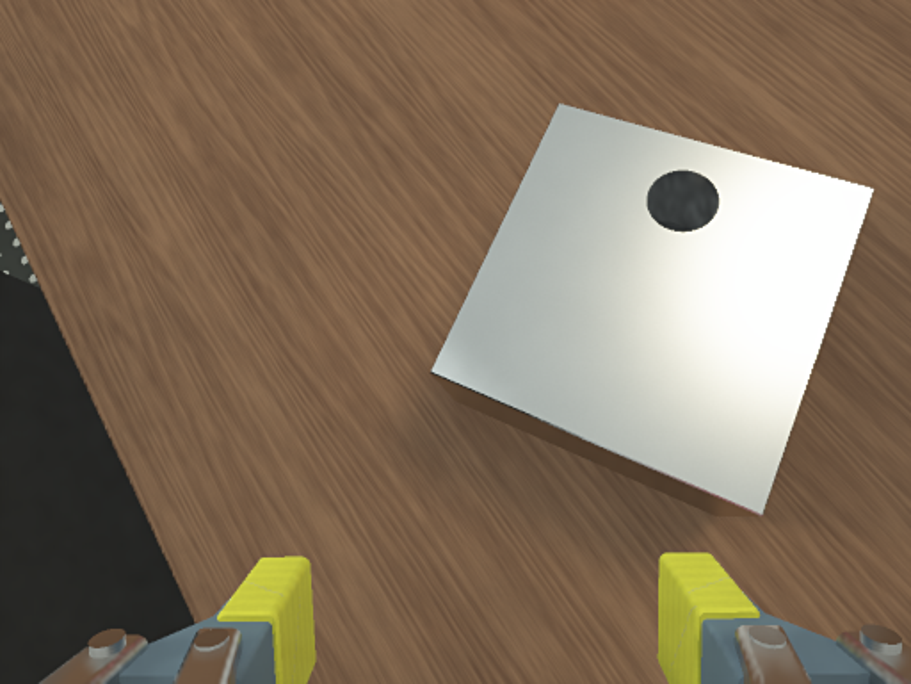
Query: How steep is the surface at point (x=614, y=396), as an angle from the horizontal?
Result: 0 deg
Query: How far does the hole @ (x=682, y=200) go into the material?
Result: 38 millimeters
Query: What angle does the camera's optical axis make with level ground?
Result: 71 deg
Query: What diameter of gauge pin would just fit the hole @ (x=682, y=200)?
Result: 24 millimeters
